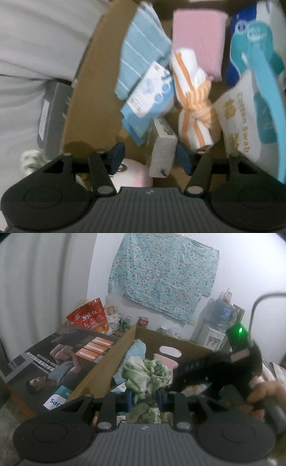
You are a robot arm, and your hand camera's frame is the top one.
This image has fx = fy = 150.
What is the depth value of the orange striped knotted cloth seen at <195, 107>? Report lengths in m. 0.165m
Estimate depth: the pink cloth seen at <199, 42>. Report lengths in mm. 178mm
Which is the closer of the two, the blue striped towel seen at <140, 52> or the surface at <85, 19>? the blue striped towel seen at <140, 52>
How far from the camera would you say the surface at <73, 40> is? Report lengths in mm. 1087mm
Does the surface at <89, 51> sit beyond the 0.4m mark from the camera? no
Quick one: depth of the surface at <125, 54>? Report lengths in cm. 23.5cm
